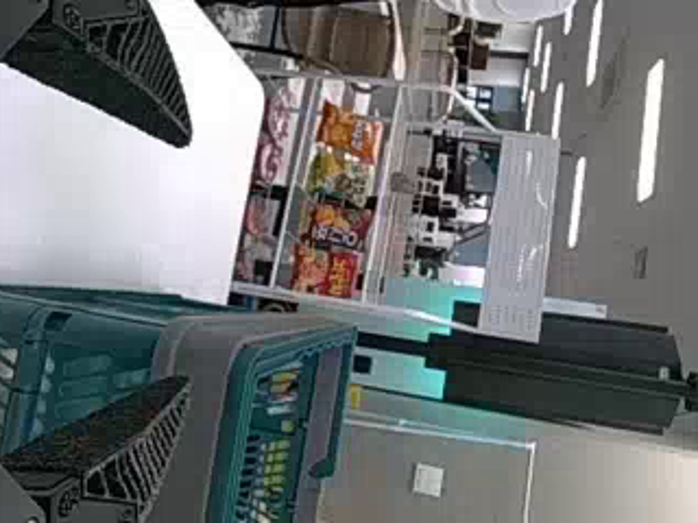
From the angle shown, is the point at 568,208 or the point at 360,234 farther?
the point at 568,208

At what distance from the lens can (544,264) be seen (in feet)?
4.863

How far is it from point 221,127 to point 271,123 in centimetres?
106.5

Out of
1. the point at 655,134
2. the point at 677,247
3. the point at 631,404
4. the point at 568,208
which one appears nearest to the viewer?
the point at 631,404

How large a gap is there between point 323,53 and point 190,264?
1714 millimetres

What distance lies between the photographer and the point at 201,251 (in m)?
0.696

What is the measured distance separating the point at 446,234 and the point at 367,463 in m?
4.784

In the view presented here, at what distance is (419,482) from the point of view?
7.060 feet

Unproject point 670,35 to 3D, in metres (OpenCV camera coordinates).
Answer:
(2.979, -2.094, 4.147)

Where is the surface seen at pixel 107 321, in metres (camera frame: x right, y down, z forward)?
(-0.149, 0.037, 0.302)

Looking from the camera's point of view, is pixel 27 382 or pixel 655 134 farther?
pixel 655 134

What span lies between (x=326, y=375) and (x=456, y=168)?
23.228 feet

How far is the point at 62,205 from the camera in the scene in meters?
0.449

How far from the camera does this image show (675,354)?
1.403m

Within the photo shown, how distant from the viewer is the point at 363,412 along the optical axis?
87.83 inches

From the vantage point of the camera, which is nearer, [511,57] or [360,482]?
[360,482]

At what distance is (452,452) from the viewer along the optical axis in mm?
2143

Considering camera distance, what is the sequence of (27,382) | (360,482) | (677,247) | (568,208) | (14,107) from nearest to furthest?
(27,382)
(14,107)
(360,482)
(677,247)
(568,208)

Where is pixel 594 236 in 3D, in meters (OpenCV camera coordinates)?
(2.752, -0.281, 5.117)

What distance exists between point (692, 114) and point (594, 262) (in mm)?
1868

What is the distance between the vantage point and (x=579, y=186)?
5.977 metres

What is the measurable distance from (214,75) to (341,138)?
988 millimetres

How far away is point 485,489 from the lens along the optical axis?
6.863ft
